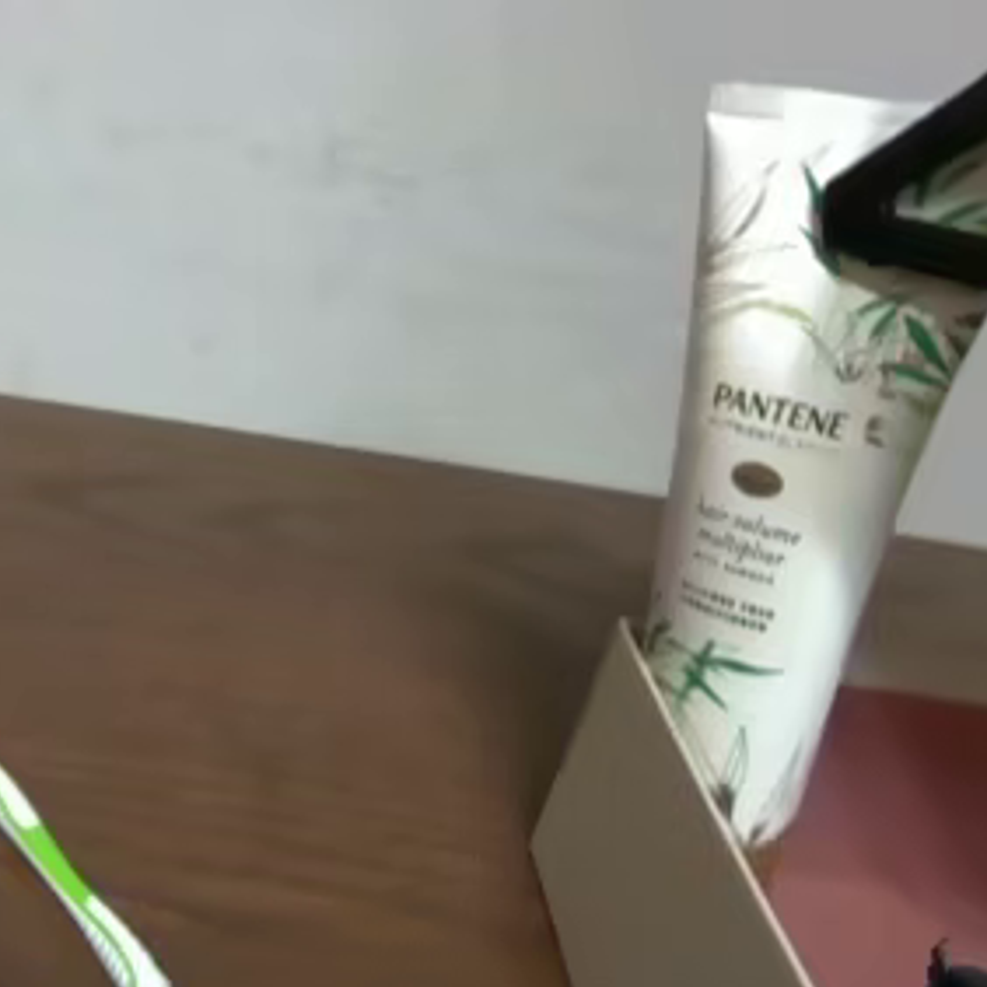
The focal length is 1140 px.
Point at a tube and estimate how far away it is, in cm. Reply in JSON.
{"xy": [831, 344], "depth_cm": 25.5}
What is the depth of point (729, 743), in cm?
29.6
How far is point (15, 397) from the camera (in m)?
0.590
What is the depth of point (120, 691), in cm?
40.2
